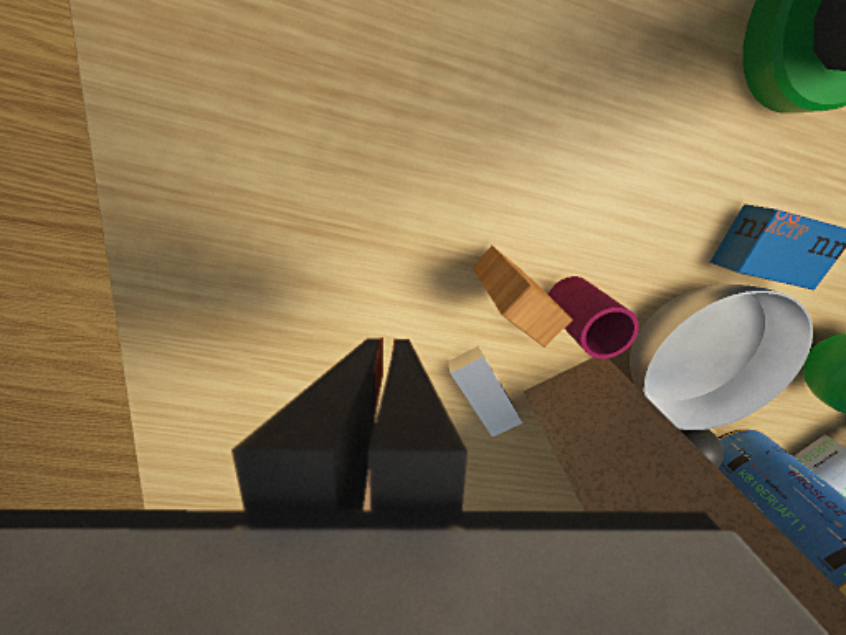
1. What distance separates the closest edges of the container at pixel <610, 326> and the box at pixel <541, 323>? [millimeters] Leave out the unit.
26
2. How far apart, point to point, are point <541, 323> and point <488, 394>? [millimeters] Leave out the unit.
112
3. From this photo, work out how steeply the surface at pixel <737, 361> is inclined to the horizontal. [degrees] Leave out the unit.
2
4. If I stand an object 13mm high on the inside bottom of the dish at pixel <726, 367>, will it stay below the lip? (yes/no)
yes
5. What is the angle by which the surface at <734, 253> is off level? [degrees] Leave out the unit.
90
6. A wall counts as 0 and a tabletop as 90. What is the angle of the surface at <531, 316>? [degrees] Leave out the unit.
90
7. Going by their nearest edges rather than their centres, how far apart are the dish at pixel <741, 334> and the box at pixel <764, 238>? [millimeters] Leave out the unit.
6
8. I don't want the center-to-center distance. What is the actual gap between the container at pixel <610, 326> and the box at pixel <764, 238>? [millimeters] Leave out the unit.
84
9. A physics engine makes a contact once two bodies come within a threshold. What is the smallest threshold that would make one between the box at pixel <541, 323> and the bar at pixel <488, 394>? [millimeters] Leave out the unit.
46
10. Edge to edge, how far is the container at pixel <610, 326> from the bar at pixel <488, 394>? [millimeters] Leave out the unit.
57
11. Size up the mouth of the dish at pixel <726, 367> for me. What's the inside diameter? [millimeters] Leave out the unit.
116
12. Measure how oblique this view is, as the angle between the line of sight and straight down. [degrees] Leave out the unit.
26
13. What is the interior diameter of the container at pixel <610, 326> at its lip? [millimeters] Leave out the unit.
29
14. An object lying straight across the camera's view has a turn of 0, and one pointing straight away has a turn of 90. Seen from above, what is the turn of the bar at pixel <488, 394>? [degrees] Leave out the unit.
60
